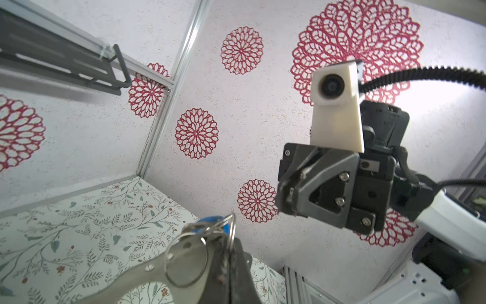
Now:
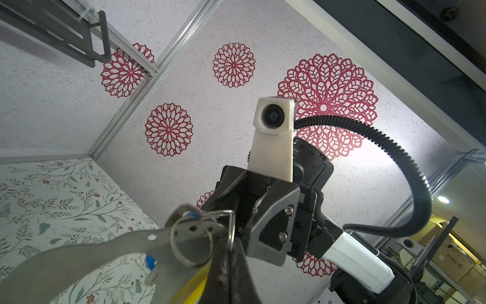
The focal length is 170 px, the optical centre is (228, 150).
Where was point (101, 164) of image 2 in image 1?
[148, 180]
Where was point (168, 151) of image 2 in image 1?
[200, 153]
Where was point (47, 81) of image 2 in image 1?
[90, 119]
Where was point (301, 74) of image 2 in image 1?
[315, 33]
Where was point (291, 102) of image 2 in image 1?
moved
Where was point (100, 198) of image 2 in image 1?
[153, 208]
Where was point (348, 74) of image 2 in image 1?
[373, 10]
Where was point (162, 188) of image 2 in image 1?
[204, 189]
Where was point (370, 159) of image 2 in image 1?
[428, 97]
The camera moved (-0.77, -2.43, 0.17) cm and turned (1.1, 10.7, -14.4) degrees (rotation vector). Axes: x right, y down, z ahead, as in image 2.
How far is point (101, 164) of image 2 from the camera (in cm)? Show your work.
Match in image 1: (148, 180)
Lens distortion: small
Corrected for the turn = (148, 180) rotated by (-1.1, -10.7, 14.4) degrees = (99, 159)
Parallax in y = 159 - 164 = -5 px, too small to triangulate
Depth by eye ≈ 73.8 cm
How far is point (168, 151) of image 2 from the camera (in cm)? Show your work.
Match in image 1: (200, 153)
Lens distortion: small
Corrected for the turn = (200, 153) rotated by (-1.1, -10.7, 14.4) degrees = (166, 145)
Parallax in y = 145 - 151 = -6 px, too small to triangulate
Depth by eye ≈ 71.5 cm
